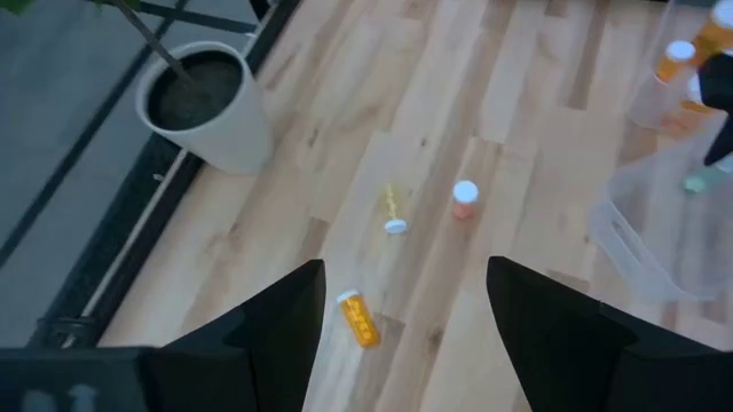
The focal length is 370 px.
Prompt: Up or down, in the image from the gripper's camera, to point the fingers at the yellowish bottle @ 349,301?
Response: Down

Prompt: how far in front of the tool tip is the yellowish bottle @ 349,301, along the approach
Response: 27.3 cm

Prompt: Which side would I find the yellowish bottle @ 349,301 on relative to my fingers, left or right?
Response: Left

